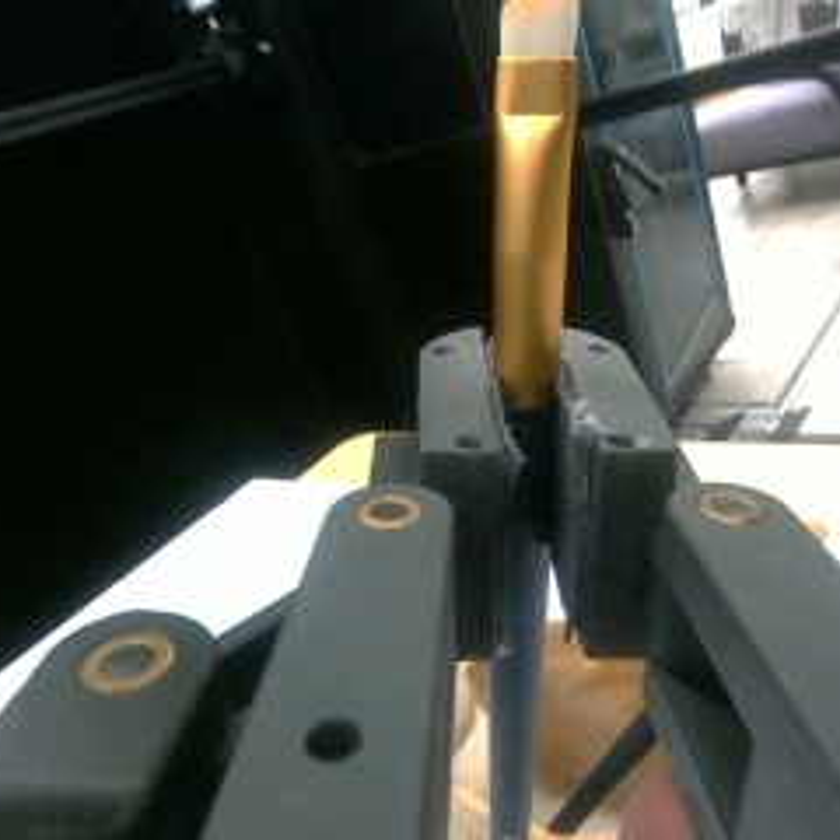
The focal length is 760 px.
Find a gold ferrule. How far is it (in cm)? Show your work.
Location: (537, 78)
Edge pixels: (535, 61), (535, 407)
Size in pixels = 407 - 61 = 346 px
Physical size ≈ 4.6 cm
Distance from the camera = focal length * physical size / size in pixels = 760 * 4.6 / 346 = 10.1 cm
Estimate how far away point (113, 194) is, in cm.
120.7
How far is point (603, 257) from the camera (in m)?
1.467
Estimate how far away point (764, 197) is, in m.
3.418
